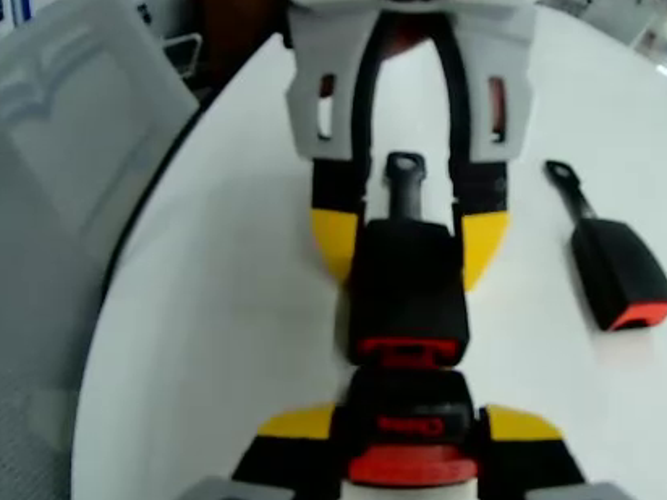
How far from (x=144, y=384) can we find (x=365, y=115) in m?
0.165

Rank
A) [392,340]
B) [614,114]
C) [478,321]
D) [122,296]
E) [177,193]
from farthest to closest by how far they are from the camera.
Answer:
[614,114]
[177,193]
[122,296]
[478,321]
[392,340]

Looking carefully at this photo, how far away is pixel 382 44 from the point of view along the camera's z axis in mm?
116

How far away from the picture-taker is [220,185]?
23.7 centimetres

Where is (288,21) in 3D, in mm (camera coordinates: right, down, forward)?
(-22, -88, 111)

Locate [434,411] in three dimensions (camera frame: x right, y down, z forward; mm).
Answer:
(33, 56, 105)

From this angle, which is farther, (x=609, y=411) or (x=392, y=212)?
(x=392, y=212)

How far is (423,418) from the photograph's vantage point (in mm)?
104

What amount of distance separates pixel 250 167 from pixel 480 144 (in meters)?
0.177

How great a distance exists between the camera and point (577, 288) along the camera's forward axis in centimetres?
16.0

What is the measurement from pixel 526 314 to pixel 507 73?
0.119 m

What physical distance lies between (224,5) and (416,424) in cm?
137.5

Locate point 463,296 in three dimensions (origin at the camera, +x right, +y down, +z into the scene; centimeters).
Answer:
(5.4, 2.0, 13.4)

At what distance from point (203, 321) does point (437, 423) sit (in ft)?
0.409

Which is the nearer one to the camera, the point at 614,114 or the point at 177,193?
the point at 177,193

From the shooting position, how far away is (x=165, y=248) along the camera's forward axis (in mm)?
203

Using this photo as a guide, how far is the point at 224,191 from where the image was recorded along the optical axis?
23.2 centimetres

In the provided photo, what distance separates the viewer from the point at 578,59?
0.474 m

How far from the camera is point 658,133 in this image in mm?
290

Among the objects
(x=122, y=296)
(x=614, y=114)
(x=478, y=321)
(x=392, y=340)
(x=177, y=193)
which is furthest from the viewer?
(x=614, y=114)

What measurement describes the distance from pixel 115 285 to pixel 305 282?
0.418 ft

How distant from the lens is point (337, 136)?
130mm

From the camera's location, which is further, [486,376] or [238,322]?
[238,322]
